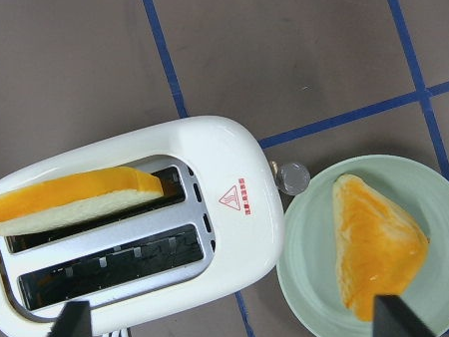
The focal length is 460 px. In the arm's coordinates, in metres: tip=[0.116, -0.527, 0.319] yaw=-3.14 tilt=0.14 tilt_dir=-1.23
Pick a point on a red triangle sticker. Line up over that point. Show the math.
Red triangle sticker: pixel (230, 199)
Spot straight below the gripper: (224, 234)
Offset right in the image: about 0.005 m
Offset up in the image: about 0.024 m
Image right, in the arm's axes = (cos(yaw), sin(yaw)) = (cos(-3.14), sin(-3.14)) = (-1.000, -0.002)
Image up, in the arm's axes = (-sin(yaw), cos(yaw)) = (0.002, -1.000)
Move = offset right * image right + offset up * image up = 0.005 * (-1.000, -0.002) + 0.024 * (0.002, -1.000) = (-0.005, -0.024) m
Goal = tip + move = (0.116, -0.527) + (-0.005, -0.024) = (0.111, -0.551) m
Distance to move = sqrt((-0.005)^2 + (-0.024)^2) = 0.025 m
Already lined up (within 0.02 m)? 0.025 >= 0.02, so no
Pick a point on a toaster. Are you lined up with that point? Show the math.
Toaster: pixel (165, 256)
Spot straight below the gripper: (224, 234)
Offset right in the image: about -0.043 m
Offset up in the image: about -0.019 m
Image right, in the arm's axes = (cos(yaw), sin(yaw)) = (cos(-3.14), sin(-3.14)) = (-1.000, -0.002)
Image up, in the arm's axes = (-sin(yaw), cos(yaw)) = (0.002, -1.000)
Move = offset right * image right + offset up * image up = -0.043 * (-1.000, -0.002) + (-0.019) * (0.002, -1.000) = (0.043, 0.019) m
Goal = tip + move = (0.116, -0.527) + (0.043, 0.019) = (0.159, -0.508) m
Distance to move = sqrt(0.043^2 + 0.019^2) = 0.047 m
Lined up (within 0.02 m)? 0.047 >= 0.02, so no
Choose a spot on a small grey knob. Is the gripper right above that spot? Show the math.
Small grey knob: pixel (290, 174)
Spot straight below the gripper: (224, 234)
Offset right in the image: about 0.049 m
Offset up in the image: about 0.039 m
Image right, in the arm's axes = (cos(yaw), sin(yaw)) = (cos(-3.14), sin(-3.14)) = (-1.000, -0.002)
Image up, in the arm's axes = (-sin(yaw), cos(yaw)) = (0.002, -1.000)
Move = offset right * image right + offset up * image up = 0.049 * (-1.000, -0.002) + 0.039 * (0.002, -1.000) = (-0.049, -0.039) m
Goal = tip + move = (0.116, -0.527) + (-0.049, -0.039) = (0.067, -0.566) m
Distance to move = sqrt((-0.049)^2 + (-0.039)^2) = 0.063 m
Lined up (within 0.02 m)? 0.063 >= 0.02, so no
